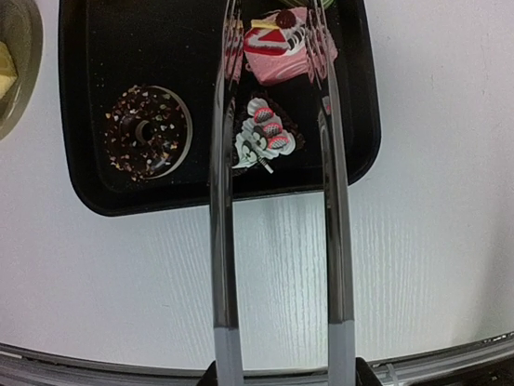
### in the photo, which way should the gripper shift sideways to get in line with the black tray seen at <141, 35>?
left

### In the wrist camera image, does the green layered cake seen at <290, 0> need to be moved right or left to be at the black tray seen at <141, 35>?
left

### In the photo, which way is toward the green layered cake seen at <290, 0> for the gripper, vertically speaking?
up

### Moving forward 100mm, would the gripper's fingertips go farther than the green layered cake seen at <290, 0>?
no

